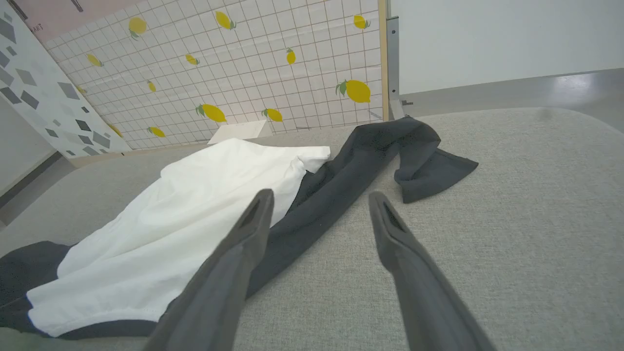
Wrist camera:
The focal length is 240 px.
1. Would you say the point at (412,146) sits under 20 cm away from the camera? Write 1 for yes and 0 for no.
0
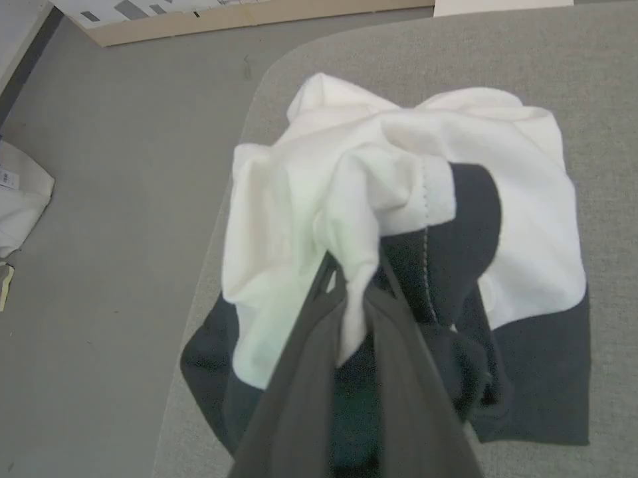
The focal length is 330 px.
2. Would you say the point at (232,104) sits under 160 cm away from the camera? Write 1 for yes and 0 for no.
1
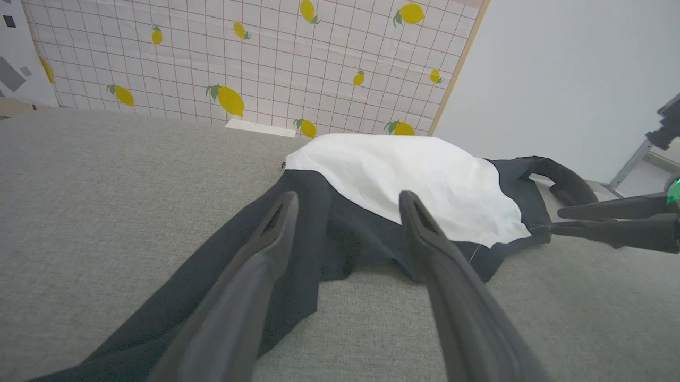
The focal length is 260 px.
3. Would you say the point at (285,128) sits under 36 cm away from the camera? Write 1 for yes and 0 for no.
0
